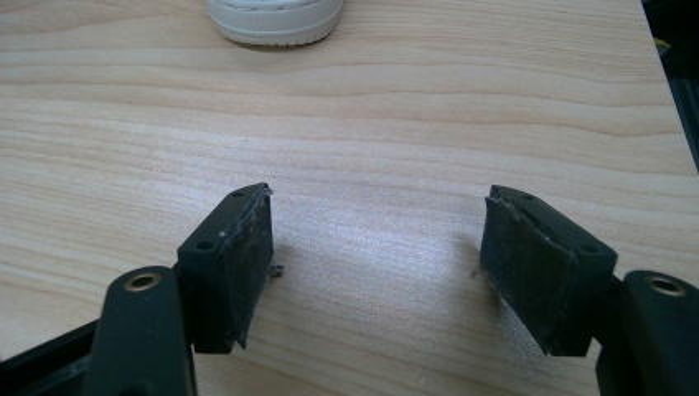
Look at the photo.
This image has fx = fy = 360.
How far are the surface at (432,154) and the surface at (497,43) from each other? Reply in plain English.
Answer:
Approximately 68 millimetres.
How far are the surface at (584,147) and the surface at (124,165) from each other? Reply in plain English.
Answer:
Approximately 161 millimetres.
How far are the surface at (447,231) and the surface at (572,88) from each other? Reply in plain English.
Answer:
Approximately 85 millimetres.
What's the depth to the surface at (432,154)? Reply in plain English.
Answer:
Estimated at 125 millimetres.
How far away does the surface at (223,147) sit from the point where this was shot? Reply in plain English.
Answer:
It's about 125 millimetres away.
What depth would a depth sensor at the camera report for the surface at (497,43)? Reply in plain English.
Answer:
It's about 153 millimetres away.
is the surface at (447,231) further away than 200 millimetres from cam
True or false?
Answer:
False.
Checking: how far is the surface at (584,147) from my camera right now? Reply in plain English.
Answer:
It's 127 millimetres away.
